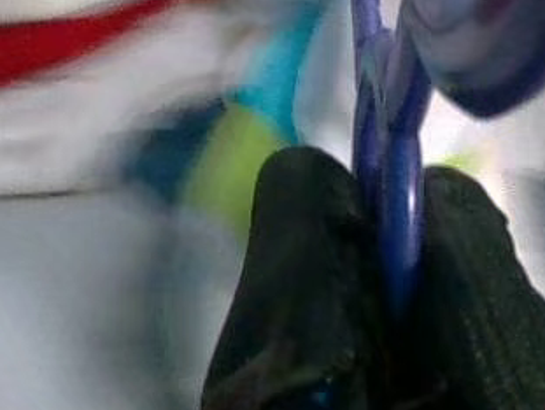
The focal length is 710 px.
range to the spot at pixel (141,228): 11 in
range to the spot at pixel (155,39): 11 in
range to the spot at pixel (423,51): 2 in
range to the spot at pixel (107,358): 11 in
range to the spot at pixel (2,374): 10 in
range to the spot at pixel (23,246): 11 in
